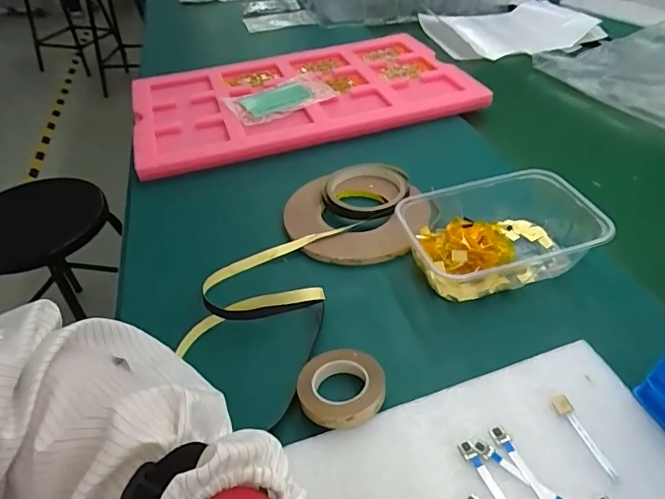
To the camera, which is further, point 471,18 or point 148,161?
point 471,18

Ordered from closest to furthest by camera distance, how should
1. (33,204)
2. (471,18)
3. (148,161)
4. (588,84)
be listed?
(148,161), (588,84), (471,18), (33,204)

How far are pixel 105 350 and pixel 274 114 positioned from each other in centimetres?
43.7

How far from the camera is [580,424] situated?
12.53 inches

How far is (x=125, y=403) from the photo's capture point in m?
0.26

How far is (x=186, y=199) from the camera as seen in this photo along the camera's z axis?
1.876ft

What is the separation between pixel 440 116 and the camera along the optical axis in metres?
0.67

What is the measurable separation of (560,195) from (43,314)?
450mm

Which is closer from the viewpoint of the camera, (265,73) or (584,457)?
(584,457)

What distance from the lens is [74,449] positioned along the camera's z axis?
0.824 ft

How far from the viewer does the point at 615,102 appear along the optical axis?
68.2 cm

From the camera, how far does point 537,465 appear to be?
30.1 centimetres

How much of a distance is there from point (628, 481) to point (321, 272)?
11.02 inches

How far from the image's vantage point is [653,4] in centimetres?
107.0

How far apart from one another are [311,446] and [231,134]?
0.44 m

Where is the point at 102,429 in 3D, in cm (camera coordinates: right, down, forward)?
(-12.2, 9.5, 25.4)

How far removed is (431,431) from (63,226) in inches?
41.01

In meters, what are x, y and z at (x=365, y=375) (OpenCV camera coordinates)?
(0.024, 0.092, 0.352)

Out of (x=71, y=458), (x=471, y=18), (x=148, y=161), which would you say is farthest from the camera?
(x=471, y=18)

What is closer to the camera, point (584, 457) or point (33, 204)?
point (584, 457)

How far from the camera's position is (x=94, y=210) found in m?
1.11

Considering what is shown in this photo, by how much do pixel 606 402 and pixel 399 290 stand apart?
0.18 meters

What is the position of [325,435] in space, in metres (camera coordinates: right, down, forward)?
(-0.005, 0.126, 0.325)
